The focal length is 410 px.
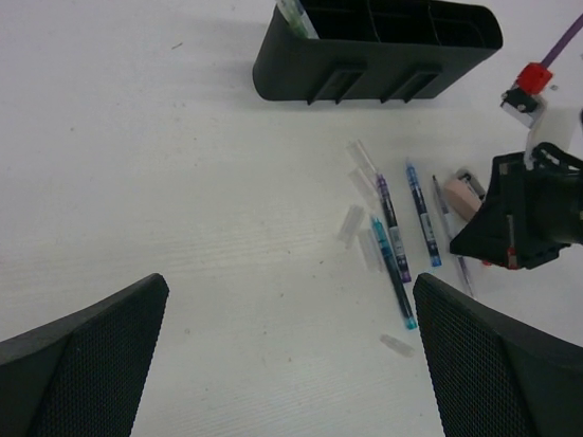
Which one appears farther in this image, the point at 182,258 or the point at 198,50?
the point at 198,50

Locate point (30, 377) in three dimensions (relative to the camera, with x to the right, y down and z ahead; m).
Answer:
(-0.049, 0.030, 0.078)

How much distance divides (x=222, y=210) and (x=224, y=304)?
82 mm

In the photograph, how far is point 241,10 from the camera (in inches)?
16.93

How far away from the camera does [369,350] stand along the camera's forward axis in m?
0.382

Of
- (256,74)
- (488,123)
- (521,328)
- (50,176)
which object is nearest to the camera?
(521,328)

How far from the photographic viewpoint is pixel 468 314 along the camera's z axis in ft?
0.334

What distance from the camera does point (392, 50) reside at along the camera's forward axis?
0.361 m

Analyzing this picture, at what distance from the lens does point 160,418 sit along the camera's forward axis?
31.1cm

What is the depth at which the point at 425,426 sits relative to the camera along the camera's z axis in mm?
381

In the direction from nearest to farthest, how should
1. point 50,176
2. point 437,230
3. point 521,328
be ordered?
point 521,328, point 50,176, point 437,230

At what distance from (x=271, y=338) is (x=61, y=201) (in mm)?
201

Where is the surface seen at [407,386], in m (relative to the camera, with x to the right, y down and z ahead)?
(0.112, 0.162, 0.385)

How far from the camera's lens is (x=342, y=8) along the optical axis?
358 millimetres

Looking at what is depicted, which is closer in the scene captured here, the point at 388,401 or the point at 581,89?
the point at 388,401

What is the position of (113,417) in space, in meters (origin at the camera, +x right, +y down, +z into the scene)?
(-0.048, 0.053, 0.110)

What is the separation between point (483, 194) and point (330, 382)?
0.263 m

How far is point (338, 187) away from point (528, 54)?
0.393m

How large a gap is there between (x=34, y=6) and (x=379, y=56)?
29.7cm

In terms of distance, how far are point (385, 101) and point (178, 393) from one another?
0.353 metres

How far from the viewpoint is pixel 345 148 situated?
0.430 meters

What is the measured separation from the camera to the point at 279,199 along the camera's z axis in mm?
390

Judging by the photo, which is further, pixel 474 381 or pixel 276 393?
pixel 276 393
